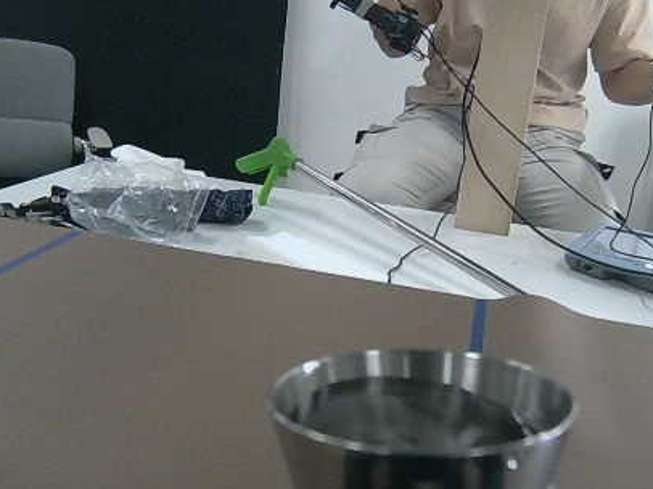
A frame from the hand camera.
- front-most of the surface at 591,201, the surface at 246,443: the surface at 246,443
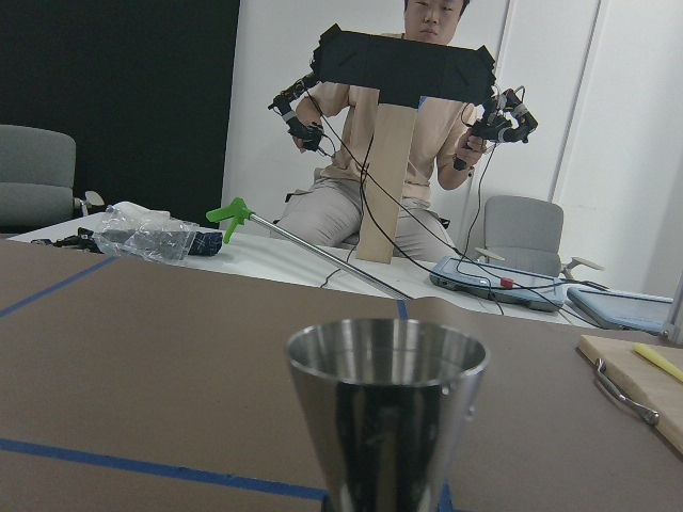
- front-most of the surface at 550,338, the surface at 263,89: the surface at 550,338
